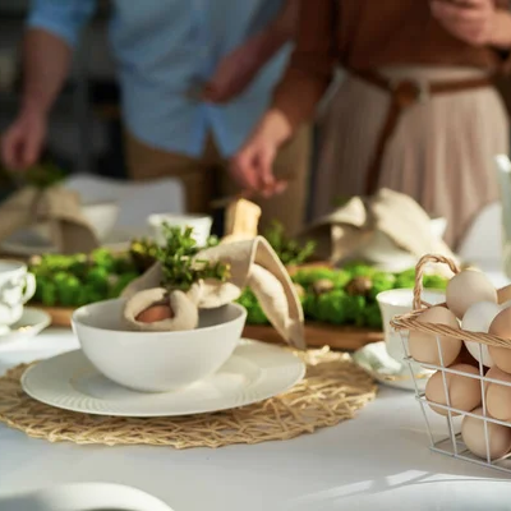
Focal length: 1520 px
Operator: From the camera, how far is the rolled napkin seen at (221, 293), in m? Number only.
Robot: 1.59
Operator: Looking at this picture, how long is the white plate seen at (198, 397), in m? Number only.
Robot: 0.28
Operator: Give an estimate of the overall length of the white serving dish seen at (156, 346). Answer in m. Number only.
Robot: 0.15
